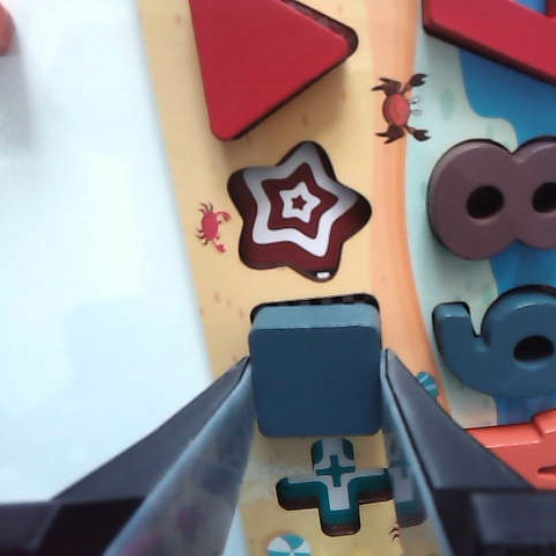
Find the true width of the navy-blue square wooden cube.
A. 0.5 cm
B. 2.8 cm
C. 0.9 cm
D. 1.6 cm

B

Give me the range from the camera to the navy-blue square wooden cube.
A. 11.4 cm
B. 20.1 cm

A

